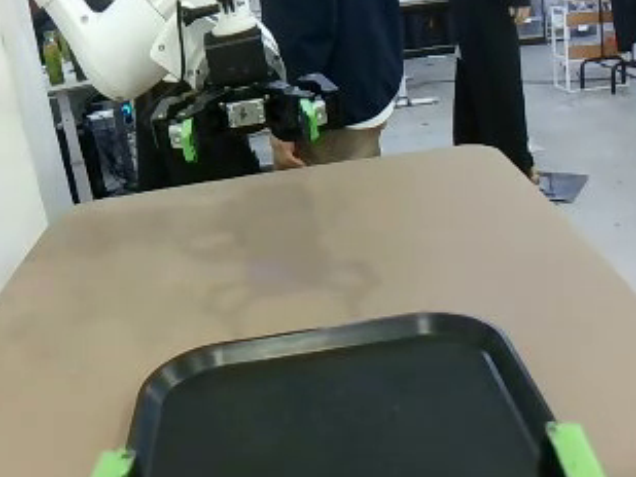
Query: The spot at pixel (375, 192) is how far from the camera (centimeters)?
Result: 85.5 cm.
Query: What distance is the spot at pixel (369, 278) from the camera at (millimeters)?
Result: 660 mm, roughly.
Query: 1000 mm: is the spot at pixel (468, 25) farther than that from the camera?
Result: yes
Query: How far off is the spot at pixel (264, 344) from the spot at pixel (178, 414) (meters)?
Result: About 0.091 m, straight-line.
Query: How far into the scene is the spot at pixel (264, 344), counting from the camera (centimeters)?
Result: Somewhere near 56.2 cm.
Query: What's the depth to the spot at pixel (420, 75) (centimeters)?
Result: It's about 546.3 cm away.
